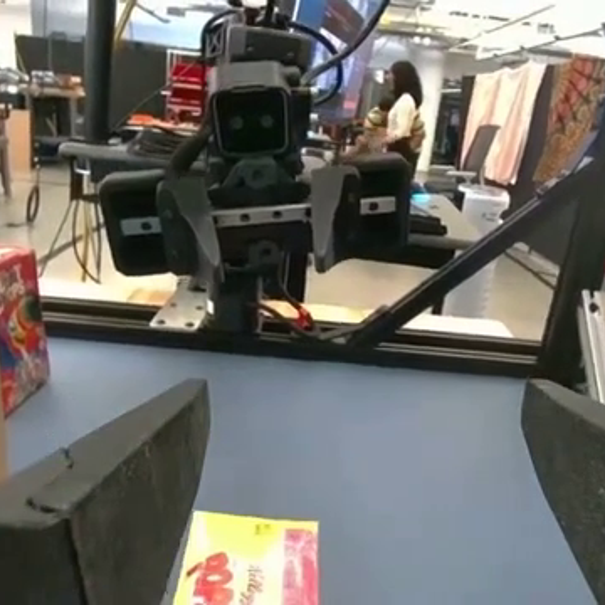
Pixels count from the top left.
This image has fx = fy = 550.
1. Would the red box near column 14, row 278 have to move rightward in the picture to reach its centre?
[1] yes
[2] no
[1]
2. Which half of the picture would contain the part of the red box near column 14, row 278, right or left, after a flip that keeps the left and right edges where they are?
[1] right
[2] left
[2]
